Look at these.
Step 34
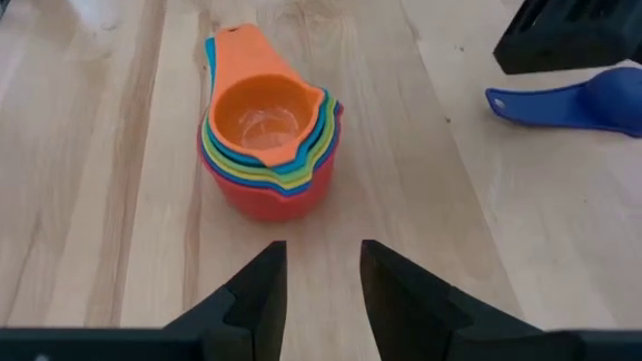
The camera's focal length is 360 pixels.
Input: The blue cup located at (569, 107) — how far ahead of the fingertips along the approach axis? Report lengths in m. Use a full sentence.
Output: Only counting the approach direction, the blue cup located at (569, 107) is forward of the fingertip plane by 0.174 m.
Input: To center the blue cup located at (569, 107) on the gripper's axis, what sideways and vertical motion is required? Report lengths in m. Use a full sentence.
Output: To center the blue cup located at (569, 107) on the tool axis, the gripper moves 0.199 m right and 0.022 m up.
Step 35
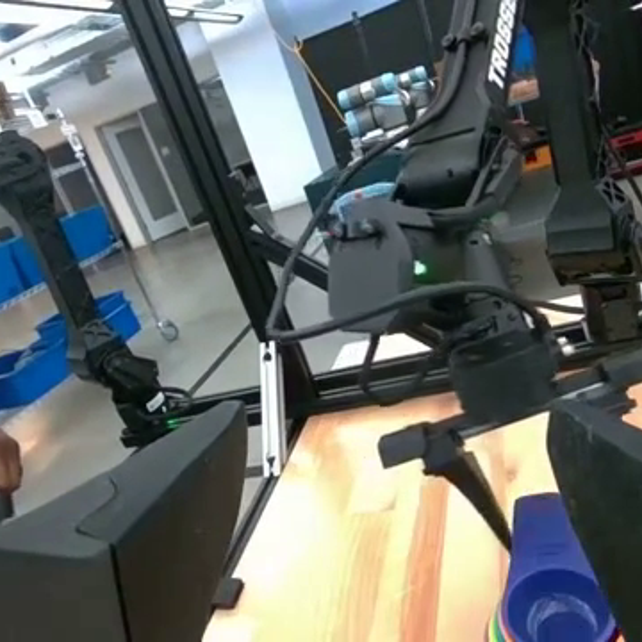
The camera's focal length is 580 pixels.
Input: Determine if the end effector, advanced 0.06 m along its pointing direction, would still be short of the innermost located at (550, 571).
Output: Yes.
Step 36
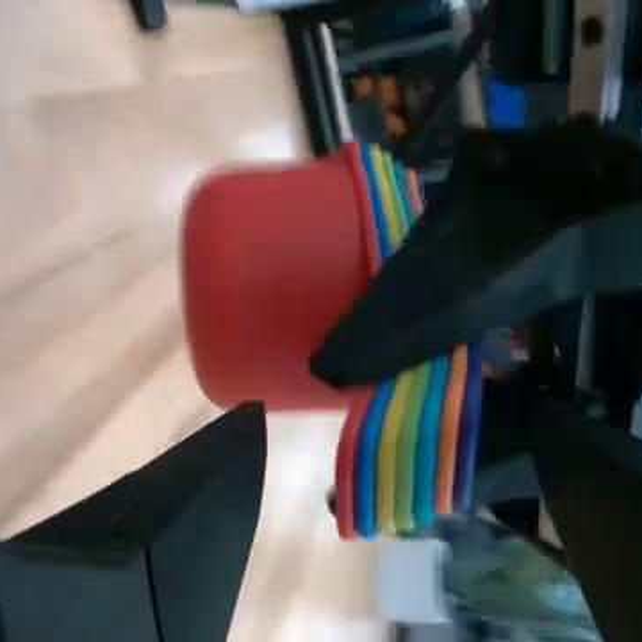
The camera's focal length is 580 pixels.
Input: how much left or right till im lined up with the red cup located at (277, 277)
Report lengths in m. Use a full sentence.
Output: The TCP must translate sideways to align with the red cup located at (277, 277), by 0.025 m left.
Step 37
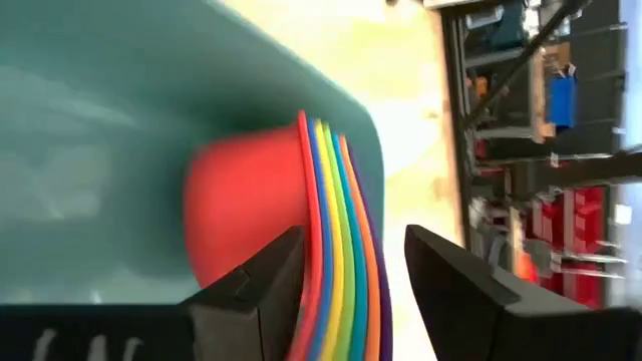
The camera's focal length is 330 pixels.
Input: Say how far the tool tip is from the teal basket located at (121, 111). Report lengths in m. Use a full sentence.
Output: Measured from the fingertips, the teal basket located at (121, 111) is 0.119 m away.
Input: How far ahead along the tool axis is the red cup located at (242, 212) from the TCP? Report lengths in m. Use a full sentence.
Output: The approach-axis offset between the TCP and the red cup located at (242, 212) is 0.019 m.
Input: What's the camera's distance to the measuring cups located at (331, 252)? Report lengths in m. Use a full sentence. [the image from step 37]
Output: The measuring cups located at (331, 252) sits 0.105 m from the camera.
